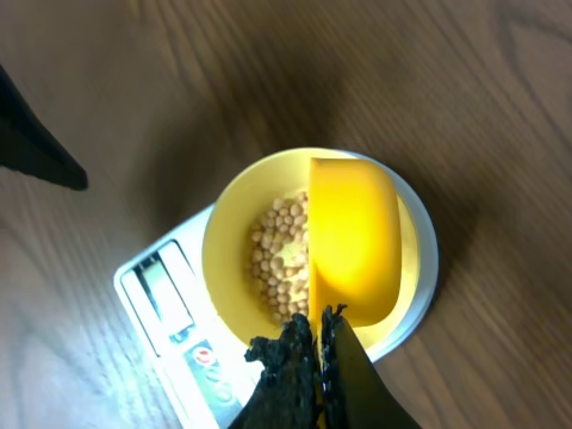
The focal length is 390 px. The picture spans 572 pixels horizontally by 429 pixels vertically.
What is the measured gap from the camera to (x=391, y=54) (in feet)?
1.024

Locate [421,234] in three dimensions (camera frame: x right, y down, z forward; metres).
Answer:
(0.086, 0.012, 0.242)

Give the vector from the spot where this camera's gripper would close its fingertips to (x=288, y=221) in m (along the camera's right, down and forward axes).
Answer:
(-0.002, -0.030, 0.144)

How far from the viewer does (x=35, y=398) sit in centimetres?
30.5

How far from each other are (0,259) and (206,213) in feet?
0.617

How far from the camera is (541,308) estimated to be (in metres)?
0.260

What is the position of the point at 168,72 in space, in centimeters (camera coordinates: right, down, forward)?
(-10.1, -12.4, 34.0)

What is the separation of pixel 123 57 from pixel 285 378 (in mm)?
357

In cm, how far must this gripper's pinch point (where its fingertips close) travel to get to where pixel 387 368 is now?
20.1

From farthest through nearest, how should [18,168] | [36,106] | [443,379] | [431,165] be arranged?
1. [36,106]
2. [431,165]
3. [443,379]
4. [18,168]

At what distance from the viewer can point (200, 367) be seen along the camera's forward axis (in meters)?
0.274

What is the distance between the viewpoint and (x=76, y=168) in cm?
18.9

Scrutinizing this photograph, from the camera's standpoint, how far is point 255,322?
22.6 cm

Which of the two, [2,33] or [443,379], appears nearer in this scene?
[443,379]

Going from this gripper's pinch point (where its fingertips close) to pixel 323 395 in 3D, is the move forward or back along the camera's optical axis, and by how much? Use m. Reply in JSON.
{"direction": "back", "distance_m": 0.030}

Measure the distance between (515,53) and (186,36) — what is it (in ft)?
0.906

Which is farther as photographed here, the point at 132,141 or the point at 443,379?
the point at 132,141

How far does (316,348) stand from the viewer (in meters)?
0.084

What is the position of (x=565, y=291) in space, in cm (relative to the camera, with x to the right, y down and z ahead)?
(19.6, 5.4, 26.0)

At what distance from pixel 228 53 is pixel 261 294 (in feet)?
0.705

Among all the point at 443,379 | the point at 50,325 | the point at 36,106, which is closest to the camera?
the point at 443,379

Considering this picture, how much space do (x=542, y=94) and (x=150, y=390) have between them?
1.226ft

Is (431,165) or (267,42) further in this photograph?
(267,42)

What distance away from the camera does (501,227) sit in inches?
10.79

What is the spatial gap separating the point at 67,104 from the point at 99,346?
21.0cm

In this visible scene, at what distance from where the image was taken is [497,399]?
0.834 feet

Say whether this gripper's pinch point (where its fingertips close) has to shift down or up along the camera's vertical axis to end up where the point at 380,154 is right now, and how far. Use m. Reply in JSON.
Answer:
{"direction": "up", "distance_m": 0.081}
